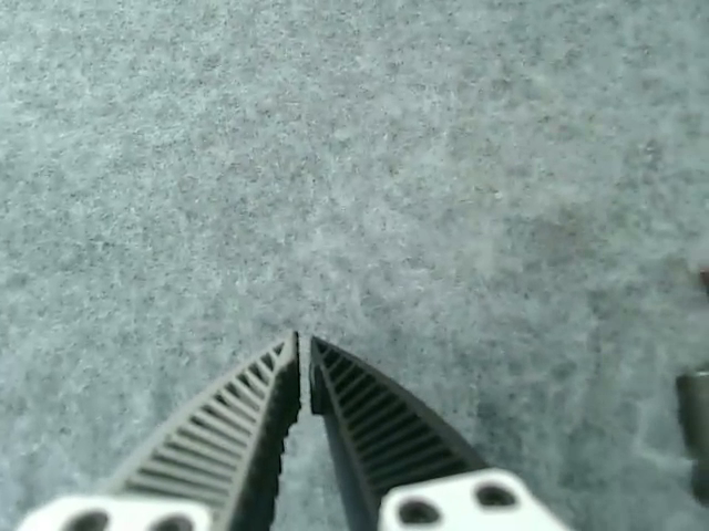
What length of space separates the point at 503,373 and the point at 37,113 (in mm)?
204

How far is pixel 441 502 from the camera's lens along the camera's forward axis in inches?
2.73

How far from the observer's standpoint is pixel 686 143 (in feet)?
0.569

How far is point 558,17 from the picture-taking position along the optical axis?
0.638 feet

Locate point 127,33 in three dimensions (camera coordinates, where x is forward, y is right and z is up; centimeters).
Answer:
(21.2, -9.5, 9.9)

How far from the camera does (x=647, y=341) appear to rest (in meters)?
0.154

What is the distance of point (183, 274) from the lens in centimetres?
17.4

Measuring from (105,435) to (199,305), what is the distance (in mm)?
49

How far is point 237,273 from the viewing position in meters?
0.173

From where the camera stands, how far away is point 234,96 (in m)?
0.196

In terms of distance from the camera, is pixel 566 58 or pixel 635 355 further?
pixel 566 58

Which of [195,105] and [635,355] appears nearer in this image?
[635,355]

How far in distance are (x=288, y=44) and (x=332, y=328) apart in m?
0.118

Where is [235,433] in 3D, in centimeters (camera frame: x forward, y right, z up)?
(9.1, -2.2, -3.0)

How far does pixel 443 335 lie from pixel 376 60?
0.364 ft

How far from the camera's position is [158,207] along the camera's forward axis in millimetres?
184

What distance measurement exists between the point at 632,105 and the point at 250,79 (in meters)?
0.142

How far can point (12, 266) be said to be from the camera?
7.11 inches

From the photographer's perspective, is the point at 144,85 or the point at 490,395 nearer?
the point at 490,395

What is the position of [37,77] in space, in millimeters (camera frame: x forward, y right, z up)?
(208, -132, 79)

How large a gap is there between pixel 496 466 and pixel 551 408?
24 mm
